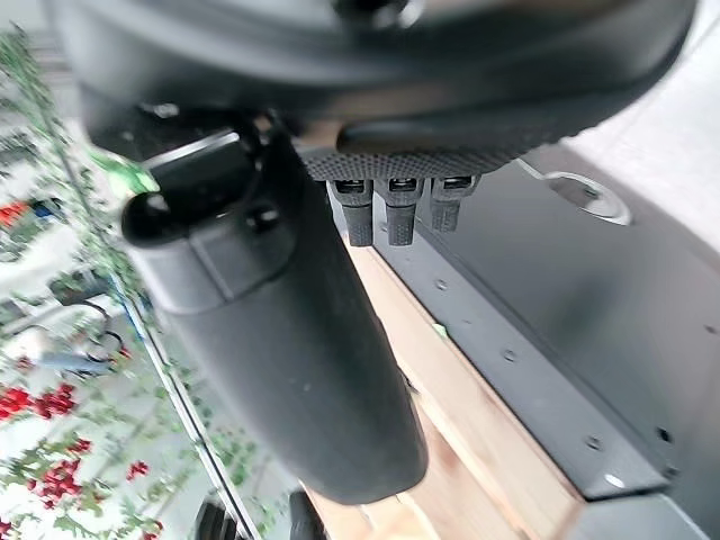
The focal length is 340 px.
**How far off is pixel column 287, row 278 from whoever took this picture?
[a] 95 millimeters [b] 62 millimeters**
[b] 62 millimeters

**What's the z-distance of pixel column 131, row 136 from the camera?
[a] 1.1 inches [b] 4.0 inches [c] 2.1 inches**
[c] 2.1 inches

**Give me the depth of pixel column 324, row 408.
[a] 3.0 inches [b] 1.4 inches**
[a] 3.0 inches

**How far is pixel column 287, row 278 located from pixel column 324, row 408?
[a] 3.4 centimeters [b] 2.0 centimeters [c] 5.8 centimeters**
[a] 3.4 centimeters

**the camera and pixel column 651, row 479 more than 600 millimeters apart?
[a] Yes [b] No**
[b] No

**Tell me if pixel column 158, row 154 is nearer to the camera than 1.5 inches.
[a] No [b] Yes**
[a] No

